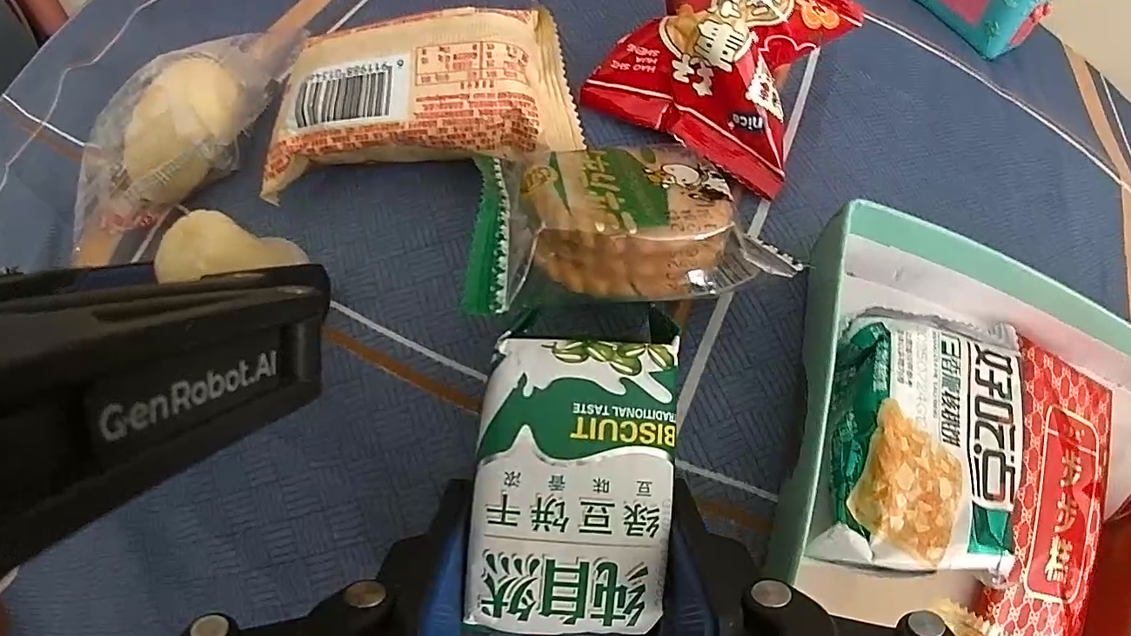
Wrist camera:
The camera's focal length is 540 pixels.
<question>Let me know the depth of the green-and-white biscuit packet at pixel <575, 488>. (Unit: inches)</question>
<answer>That's 3.9 in.</answer>
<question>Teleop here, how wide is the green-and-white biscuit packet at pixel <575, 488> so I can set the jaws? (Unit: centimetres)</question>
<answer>3.9 cm wide.</answer>
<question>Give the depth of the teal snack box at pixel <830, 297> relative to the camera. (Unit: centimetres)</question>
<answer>It's 11.1 cm away.</answer>
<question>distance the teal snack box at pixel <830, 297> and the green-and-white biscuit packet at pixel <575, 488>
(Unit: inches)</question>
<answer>I'd say 2.8 in.</answer>
